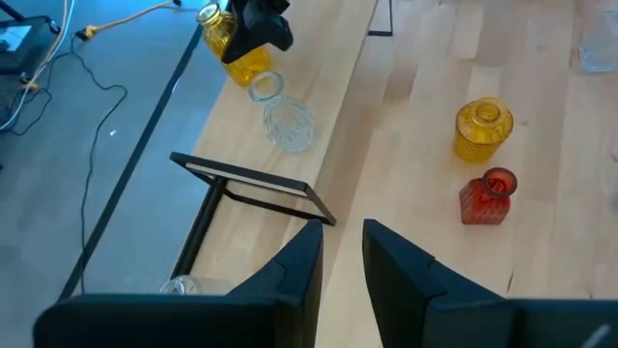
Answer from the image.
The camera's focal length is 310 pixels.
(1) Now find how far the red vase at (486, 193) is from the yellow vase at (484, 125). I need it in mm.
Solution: 96 millimetres
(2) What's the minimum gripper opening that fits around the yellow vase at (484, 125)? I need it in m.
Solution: 0.070 metres
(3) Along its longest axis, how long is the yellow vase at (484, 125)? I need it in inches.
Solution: 4.0 inches
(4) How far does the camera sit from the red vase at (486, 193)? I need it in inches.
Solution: 14.9 inches
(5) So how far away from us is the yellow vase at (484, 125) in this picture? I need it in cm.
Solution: 41.0 centimetres
